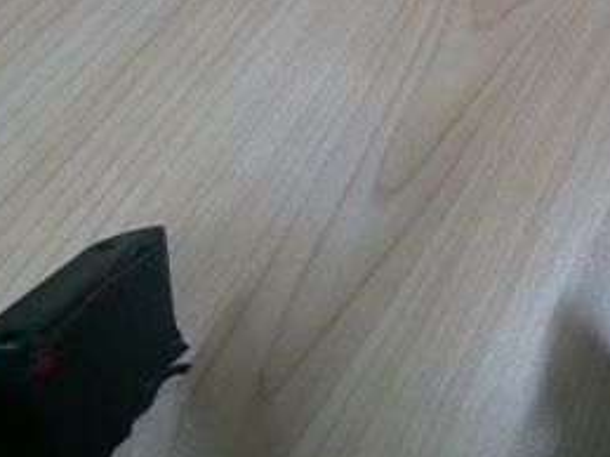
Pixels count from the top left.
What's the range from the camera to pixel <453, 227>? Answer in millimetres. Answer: 111 millimetres.
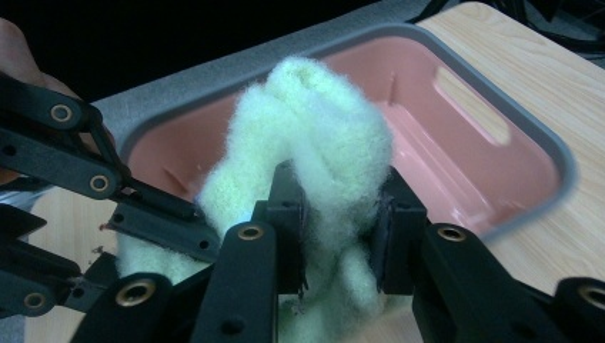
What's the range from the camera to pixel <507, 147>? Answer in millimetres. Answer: 218 millimetres.
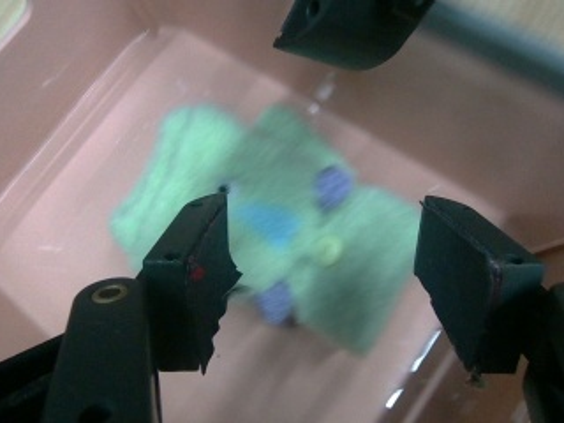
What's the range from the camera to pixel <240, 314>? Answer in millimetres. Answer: 175 millimetres.
